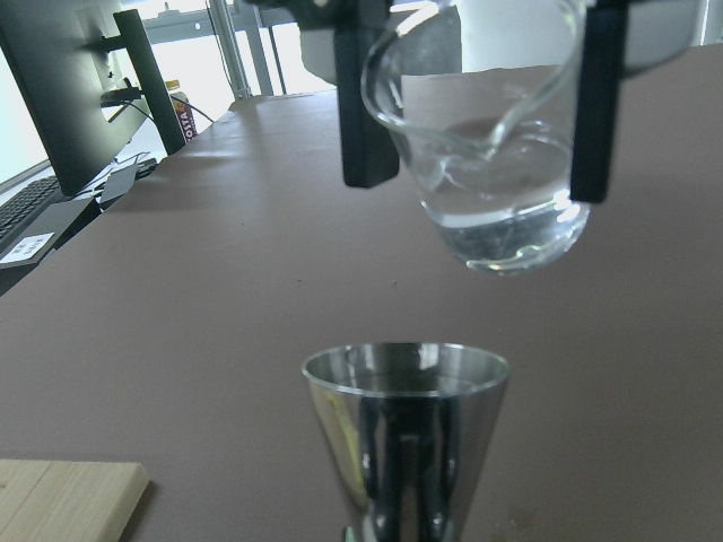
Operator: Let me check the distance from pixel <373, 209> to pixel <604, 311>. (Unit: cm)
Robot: 29.6 centimetres
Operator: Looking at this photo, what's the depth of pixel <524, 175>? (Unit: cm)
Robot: 12.0 centimetres
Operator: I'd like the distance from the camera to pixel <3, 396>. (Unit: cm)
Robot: 42.8 centimetres
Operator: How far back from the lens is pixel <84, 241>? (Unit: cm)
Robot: 67.4 centimetres
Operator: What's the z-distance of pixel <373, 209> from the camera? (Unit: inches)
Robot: 24.4 inches
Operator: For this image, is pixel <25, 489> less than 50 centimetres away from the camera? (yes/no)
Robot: yes
